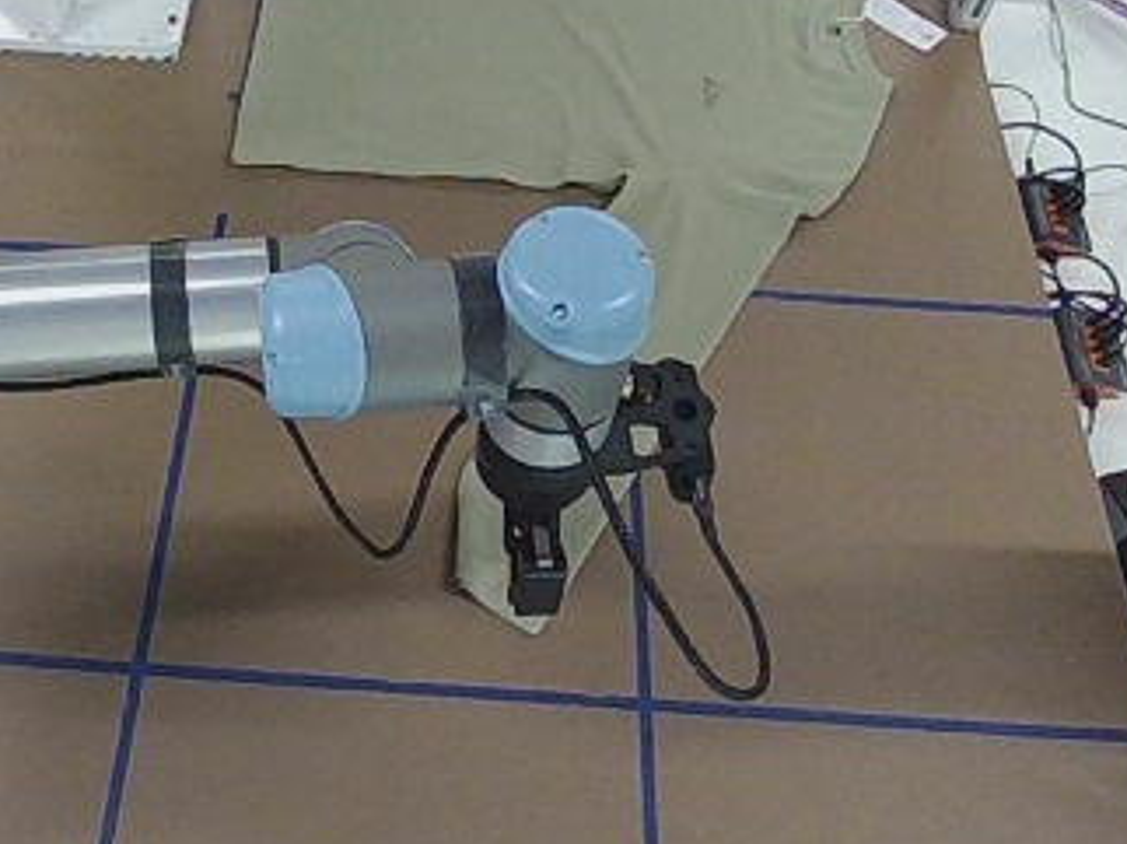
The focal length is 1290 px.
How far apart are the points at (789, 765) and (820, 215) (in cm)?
54.7
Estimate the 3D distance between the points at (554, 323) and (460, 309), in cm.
4.7
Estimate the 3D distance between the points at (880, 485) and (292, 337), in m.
0.699
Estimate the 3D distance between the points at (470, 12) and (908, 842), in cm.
92.5
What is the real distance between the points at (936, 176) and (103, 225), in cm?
84.1
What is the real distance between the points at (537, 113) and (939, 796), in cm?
73.7
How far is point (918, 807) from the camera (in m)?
0.961
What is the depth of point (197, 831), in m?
0.954
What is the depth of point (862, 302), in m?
1.226
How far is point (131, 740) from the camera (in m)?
0.988
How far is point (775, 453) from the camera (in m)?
1.133
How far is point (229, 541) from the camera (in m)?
1.086
